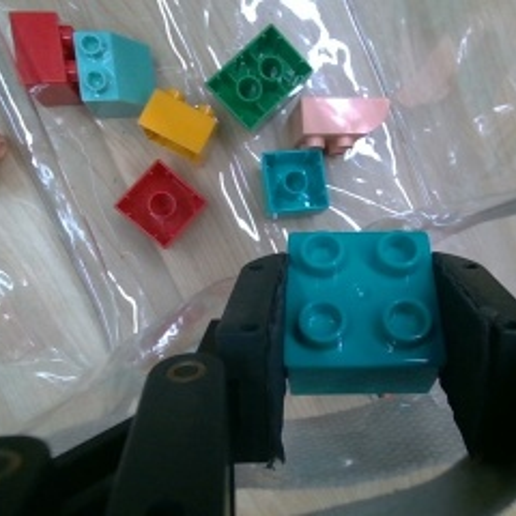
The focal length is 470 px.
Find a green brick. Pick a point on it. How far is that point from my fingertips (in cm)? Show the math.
Where the fingertips would meet: pixel (356, 286), depth ≈ 11.2 cm
Green brick: pixel (259, 74), depth ≈ 23.6 cm
Ahead = object depth − fingertip depth = 23.6 − 11.2 = 12.4 cm
Right of the fingertips ≈ -3.9 cm
Down from the fingertips ≈ -10.0 cm
Distance = √(ahead² + right² + down²) = √(12.4² + (-3.9)² + (-10.0)²) = 16.4 cm
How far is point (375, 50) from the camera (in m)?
0.27
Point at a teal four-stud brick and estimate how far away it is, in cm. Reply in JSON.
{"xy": [360, 312], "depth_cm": 9.7}
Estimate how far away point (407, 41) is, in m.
0.28
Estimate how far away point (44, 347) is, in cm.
23.5
